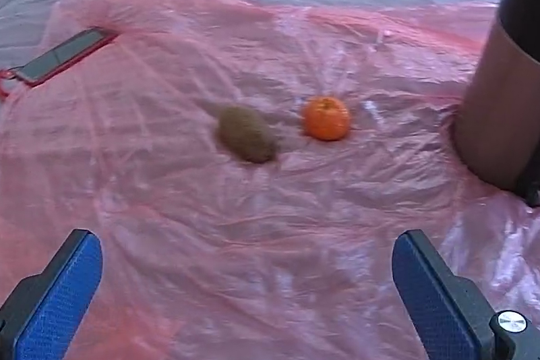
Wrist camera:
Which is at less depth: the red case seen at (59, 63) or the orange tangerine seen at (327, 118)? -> The orange tangerine
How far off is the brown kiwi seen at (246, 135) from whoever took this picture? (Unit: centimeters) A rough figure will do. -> 40 centimeters
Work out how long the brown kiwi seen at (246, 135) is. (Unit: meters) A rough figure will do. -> 0.07 meters
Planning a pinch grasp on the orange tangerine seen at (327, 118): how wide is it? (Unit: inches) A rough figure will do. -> 2 inches
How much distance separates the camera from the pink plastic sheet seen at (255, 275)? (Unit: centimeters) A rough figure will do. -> 30 centimeters
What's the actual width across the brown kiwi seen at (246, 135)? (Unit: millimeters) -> 46 millimeters
